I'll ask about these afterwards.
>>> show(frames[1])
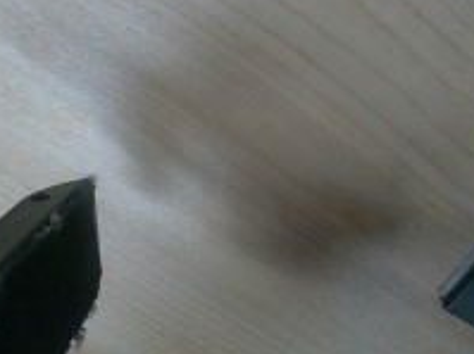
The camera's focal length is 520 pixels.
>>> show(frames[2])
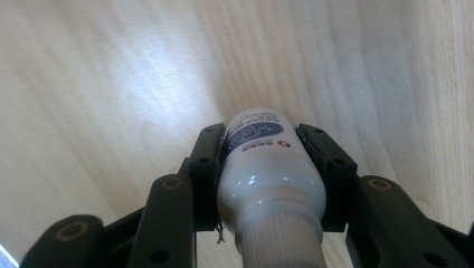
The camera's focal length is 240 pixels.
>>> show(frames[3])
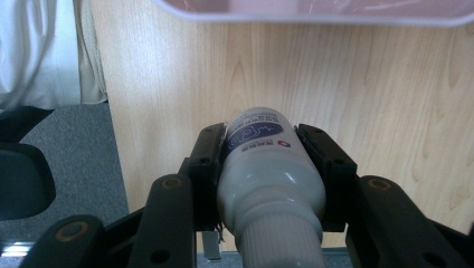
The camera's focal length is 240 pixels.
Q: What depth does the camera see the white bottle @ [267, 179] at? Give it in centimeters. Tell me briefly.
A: Maybe 6.9 centimeters.
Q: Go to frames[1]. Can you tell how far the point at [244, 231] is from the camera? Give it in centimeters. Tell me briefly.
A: Around 12.8 centimeters.
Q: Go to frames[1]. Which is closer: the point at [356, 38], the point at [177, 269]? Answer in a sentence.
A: The point at [356, 38] sits closer.
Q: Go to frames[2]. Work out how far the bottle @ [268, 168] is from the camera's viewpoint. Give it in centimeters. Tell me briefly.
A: Close to 7.0 centimeters.
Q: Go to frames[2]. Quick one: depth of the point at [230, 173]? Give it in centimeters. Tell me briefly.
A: Around 7.3 centimeters.
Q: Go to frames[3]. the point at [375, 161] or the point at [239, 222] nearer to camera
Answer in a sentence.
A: Pretty sure it's the point at [239, 222].
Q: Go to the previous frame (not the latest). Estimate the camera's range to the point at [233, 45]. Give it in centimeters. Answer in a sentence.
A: I'd estimate 11.3 centimeters.
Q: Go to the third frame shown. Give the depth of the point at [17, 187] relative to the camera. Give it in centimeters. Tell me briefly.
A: Close to 24.9 centimeters.
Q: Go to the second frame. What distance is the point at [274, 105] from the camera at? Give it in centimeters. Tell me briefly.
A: Looks like 12.3 centimeters.
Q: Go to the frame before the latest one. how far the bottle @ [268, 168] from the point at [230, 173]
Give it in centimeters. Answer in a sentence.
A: They're about 1.2 centimeters apart.
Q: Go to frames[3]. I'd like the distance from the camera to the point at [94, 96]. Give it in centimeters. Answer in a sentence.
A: It's 30.0 centimeters away.
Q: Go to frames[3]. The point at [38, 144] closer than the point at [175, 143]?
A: nope
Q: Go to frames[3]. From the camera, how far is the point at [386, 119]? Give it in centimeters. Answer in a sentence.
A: Its depth is about 26.2 centimeters.
